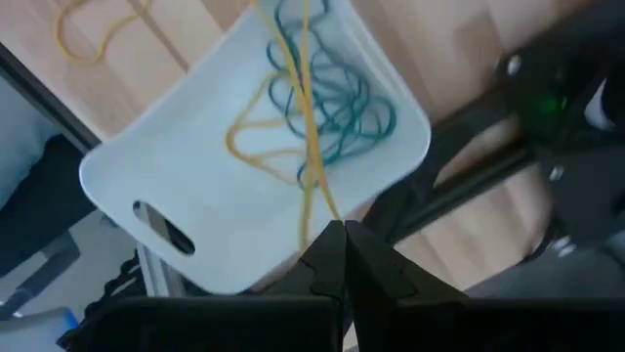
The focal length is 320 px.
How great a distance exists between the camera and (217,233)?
296 mm

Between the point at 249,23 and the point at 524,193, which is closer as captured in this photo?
the point at 249,23

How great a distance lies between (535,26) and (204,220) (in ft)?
1.065

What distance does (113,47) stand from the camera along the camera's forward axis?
0.796 ft

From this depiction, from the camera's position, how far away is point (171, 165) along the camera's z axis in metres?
0.282

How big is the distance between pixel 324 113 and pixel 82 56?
0.195 meters

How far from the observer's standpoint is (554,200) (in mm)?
284

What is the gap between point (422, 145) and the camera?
201 millimetres

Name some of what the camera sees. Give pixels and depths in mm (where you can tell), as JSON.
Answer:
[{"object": "white bin", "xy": [186, 176], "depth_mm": 286}, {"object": "yellow rubber band", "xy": [305, 108]}]

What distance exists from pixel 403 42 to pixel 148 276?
10.86 inches

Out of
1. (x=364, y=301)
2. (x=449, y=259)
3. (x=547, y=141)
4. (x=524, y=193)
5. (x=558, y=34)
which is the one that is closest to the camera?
(x=364, y=301)

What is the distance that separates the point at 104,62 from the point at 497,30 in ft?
1.021

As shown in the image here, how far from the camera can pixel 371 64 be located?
0.254 m

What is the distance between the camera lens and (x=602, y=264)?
1.090 feet

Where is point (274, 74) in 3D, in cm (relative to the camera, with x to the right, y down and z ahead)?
(-3.1, -8.3, 25.4)

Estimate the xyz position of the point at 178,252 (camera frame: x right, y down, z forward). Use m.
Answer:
(-0.102, 0.056, 0.238)

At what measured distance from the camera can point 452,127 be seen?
254 mm

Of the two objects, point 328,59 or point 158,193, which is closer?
point 328,59
